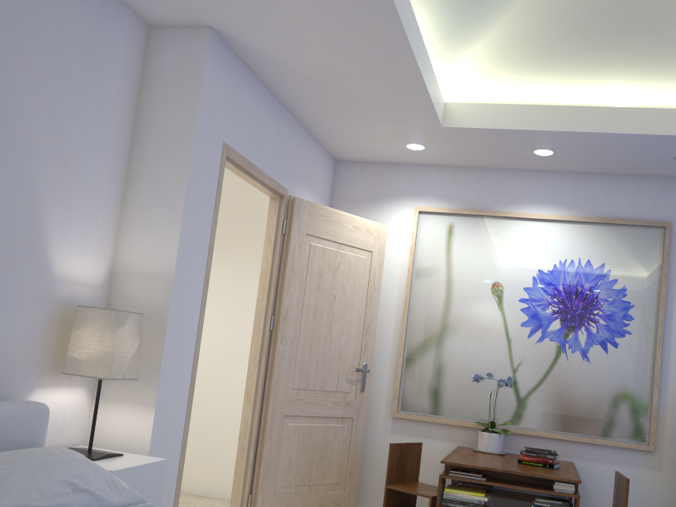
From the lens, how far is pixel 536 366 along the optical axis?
15.5ft

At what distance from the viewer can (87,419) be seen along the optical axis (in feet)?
10.4

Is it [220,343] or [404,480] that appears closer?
[404,480]

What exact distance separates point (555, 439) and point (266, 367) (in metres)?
1.93

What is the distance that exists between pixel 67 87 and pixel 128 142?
0.46m

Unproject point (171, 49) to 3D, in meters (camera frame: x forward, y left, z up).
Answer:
(3.39, 0.75, 0.92)

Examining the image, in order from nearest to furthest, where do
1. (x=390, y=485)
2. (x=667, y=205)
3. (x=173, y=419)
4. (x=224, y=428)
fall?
(x=173, y=419)
(x=390, y=485)
(x=667, y=205)
(x=224, y=428)

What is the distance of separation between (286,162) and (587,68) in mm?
1793

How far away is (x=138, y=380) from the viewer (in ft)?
10.4

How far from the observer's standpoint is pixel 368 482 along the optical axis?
16.1 feet

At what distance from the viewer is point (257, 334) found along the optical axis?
4296 mm

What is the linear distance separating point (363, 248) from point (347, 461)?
139 centimetres

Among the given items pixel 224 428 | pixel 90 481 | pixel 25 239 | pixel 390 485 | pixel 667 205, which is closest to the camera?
pixel 90 481

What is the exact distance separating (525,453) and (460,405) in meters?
0.73

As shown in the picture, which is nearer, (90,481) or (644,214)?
(90,481)

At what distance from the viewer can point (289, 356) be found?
14.4 ft

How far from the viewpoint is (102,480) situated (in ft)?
7.93

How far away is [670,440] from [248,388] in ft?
8.64

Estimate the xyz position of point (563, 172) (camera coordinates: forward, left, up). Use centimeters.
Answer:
(490, -152, 55)

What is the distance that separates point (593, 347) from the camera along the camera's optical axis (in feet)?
15.3

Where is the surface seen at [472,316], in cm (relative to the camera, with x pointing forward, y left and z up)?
(489, -91, -43)

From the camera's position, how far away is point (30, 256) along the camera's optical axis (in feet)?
9.09

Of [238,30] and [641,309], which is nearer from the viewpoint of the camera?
[238,30]
